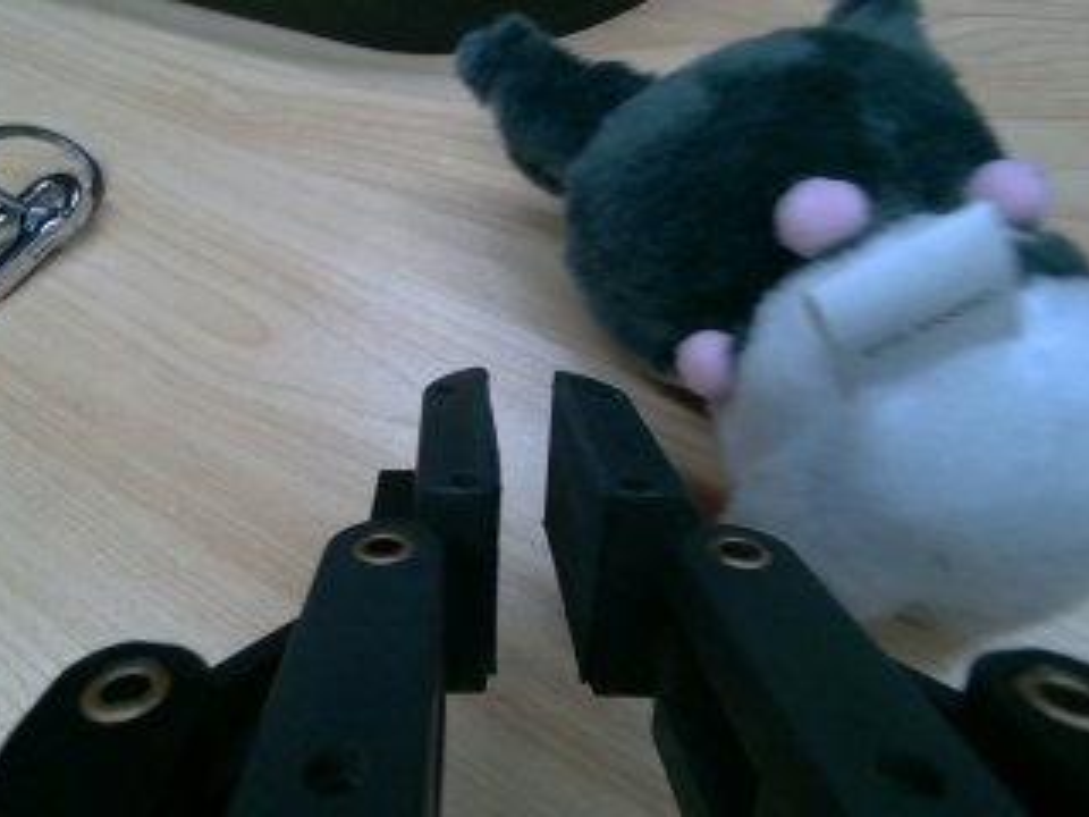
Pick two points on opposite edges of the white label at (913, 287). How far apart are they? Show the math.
True size ≈ 1.5 cm
Edge pixels: (895, 235), (940, 360)
Apparent size = √((940 - 895)² + (360 - 235)²) = 133 px
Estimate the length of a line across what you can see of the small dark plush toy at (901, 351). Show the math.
True size ≈ 9.1 cm
Edge pixels: (709, 55), (1065, 603)
Apparent size = √((1065 - 709)² + (603 - 55)²) = 653 px
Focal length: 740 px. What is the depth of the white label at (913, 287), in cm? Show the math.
Depth = focal length · true size / apparent size = 740 · 1.5 / 133 = 8.3 cm
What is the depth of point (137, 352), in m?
0.162
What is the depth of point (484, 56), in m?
0.143
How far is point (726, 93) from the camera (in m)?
0.111
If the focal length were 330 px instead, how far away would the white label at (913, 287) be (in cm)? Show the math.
Depth = focal length · true size / apparent size = 330 · 1.5 / 133 = 3.7 cm
